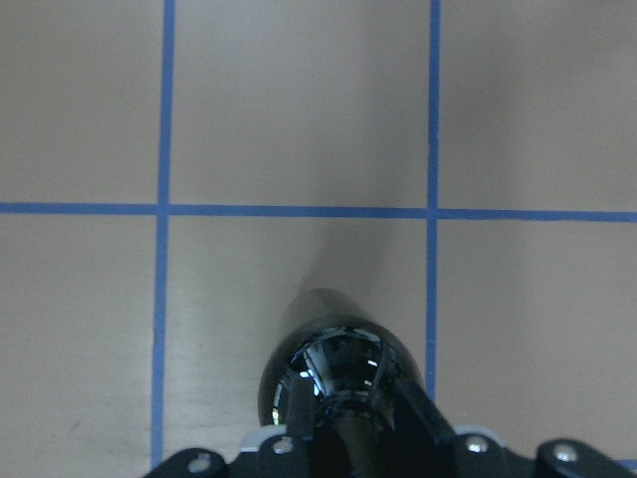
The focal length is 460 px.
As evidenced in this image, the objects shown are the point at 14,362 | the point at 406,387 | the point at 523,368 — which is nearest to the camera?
the point at 406,387

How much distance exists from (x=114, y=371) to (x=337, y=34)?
359 millimetres

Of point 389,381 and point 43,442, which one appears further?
point 43,442

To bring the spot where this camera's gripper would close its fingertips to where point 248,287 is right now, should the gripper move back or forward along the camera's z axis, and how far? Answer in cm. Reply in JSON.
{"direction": "forward", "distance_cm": 24.9}

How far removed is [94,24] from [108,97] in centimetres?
6.5

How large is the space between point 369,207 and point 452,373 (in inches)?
6.75

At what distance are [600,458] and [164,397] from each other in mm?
369

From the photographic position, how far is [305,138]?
0.416 m

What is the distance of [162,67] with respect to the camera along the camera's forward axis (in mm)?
406

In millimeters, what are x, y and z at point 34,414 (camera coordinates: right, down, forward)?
(-246, 151, 390)

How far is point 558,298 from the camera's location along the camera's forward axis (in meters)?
0.436

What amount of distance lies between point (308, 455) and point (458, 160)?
0.363 metres

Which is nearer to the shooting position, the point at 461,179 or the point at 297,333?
the point at 297,333

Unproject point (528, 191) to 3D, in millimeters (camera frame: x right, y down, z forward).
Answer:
(194, -44, 435)

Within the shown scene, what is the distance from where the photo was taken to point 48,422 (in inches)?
15.40

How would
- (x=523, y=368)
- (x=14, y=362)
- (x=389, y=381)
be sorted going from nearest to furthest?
1. (x=389, y=381)
2. (x=14, y=362)
3. (x=523, y=368)

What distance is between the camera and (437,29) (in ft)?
1.409

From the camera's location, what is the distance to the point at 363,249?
0.420m

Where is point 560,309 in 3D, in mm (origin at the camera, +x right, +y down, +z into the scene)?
(226, 68, 436)

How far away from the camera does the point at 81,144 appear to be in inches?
15.69

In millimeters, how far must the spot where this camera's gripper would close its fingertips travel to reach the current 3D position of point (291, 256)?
260

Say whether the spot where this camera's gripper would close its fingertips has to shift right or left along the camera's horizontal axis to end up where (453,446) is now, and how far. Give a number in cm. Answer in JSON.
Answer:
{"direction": "right", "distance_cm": 2.0}

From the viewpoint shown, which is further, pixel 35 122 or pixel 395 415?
pixel 35 122

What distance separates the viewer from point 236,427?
0.406 metres

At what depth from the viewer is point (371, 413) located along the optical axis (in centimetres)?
15.7

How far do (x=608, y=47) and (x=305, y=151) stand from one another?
315 mm

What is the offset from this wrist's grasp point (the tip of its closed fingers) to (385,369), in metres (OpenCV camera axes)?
(0.013, -0.006, 0.022)
